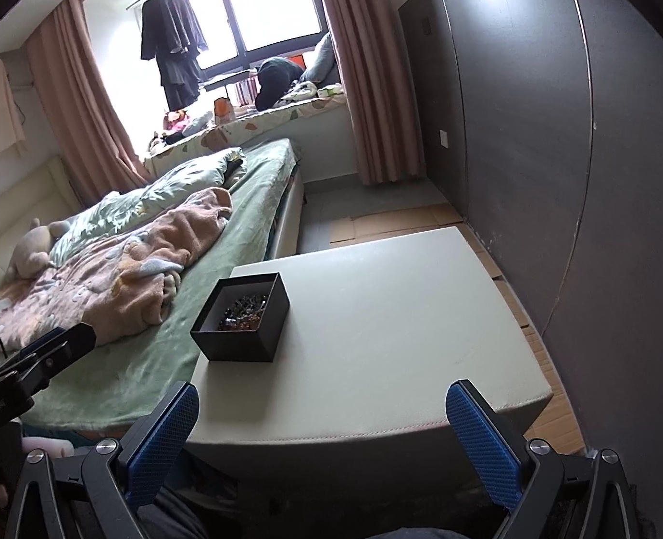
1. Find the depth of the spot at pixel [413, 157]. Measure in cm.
176.2
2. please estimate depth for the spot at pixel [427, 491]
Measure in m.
0.461
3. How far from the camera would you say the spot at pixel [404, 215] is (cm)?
154.4
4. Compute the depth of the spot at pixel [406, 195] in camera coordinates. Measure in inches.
68.2
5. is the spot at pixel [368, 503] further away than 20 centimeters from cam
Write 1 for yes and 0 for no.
1
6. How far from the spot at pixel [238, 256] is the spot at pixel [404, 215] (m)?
1.111
